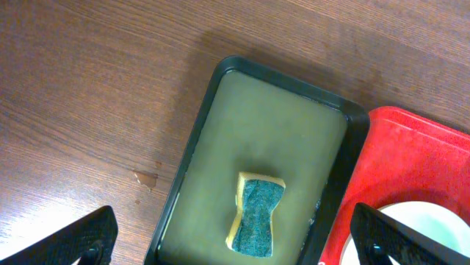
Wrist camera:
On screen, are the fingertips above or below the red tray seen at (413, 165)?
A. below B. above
A
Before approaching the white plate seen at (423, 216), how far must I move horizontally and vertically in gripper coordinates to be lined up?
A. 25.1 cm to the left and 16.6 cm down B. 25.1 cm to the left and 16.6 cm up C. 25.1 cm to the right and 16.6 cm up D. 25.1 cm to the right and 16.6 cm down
D
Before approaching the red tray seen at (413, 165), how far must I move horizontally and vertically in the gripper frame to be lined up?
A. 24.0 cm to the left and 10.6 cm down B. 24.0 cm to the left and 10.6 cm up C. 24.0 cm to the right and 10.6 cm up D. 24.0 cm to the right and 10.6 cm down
D
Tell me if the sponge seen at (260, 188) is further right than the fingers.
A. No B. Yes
B
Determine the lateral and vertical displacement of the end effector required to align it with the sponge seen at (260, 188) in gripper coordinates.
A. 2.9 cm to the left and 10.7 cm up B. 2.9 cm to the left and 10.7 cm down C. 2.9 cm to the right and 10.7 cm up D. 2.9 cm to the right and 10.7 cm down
D
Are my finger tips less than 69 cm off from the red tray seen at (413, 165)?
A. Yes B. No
A
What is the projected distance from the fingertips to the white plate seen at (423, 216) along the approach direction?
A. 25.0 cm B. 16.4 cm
B
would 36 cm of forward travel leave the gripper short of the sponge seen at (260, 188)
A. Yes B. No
B
